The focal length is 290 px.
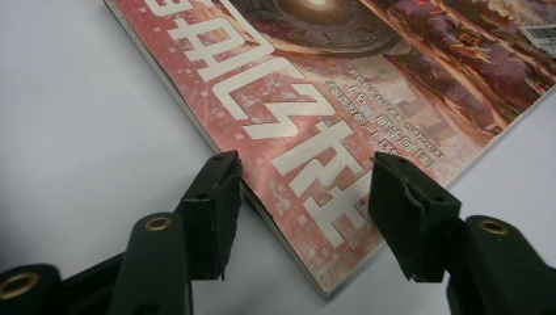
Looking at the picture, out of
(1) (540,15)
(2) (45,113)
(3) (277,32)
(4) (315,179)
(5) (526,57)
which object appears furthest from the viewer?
(1) (540,15)

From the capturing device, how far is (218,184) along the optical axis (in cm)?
7.4

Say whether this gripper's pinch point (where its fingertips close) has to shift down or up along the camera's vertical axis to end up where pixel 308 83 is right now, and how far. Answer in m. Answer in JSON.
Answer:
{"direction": "up", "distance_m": 0.041}

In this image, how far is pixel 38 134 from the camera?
0.116 metres

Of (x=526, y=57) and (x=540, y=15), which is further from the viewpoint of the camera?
(x=540, y=15)

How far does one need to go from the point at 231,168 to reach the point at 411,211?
0.052 m

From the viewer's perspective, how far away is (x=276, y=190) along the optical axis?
0.339 feet

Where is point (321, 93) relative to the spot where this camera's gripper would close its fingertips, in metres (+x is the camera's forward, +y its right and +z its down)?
(0.014, 0.010, -0.036)

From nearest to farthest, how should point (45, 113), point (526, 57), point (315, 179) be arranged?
1. point (315, 179)
2. point (45, 113)
3. point (526, 57)

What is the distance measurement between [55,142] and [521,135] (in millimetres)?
220

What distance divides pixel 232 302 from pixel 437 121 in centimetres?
12.3

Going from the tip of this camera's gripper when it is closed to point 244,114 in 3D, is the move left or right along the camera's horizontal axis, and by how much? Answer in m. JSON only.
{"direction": "left", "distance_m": 0.023}

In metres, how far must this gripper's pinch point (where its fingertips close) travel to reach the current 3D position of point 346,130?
0.026

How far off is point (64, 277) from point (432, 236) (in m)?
0.110

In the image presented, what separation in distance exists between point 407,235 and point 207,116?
0.273ft

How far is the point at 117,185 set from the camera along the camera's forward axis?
0.357ft

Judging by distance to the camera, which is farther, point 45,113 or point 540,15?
point 540,15

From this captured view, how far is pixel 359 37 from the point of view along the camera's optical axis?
0.159 metres

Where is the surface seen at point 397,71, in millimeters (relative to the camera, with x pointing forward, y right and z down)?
(151, 64, -46)

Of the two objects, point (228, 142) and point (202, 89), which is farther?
point (202, 89)

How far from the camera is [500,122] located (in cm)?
14.4

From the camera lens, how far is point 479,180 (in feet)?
0.425

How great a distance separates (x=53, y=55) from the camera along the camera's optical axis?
5.40 inches

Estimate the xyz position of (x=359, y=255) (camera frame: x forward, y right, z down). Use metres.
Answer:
(0.103, 0.030, 0.035)

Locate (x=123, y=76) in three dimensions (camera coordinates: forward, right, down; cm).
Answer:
(13.6, -7.4, -3.9)

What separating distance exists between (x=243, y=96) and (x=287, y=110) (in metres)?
0.019

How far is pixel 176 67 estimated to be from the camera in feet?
0.434
